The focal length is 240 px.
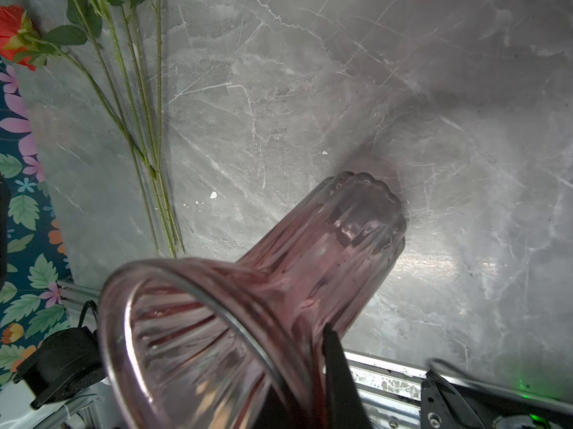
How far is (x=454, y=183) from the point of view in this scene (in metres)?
0.209

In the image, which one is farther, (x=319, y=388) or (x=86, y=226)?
(x=86, y=226)

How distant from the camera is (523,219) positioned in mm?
189

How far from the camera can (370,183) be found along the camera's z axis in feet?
0.795

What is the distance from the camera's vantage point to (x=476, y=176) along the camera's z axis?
0.654ft

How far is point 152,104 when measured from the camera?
373mm

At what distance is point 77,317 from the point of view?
2.201 feet

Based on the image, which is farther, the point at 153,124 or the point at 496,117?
the point at 153,124

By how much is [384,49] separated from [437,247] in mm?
186

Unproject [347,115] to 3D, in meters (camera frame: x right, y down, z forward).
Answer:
(0.064, -0.096, 0.242)

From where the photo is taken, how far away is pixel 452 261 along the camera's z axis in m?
0.224

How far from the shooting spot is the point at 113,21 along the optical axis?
1.224ft

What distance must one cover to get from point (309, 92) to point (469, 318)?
0.273 m

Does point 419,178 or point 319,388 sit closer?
point 319,388

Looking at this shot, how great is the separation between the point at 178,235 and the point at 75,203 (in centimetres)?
30.1

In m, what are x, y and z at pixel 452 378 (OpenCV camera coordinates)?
(0.181, 0.167, 0.250)

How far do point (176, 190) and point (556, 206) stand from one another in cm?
44.5

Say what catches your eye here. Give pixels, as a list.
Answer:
- smoky pink vase (322,260)
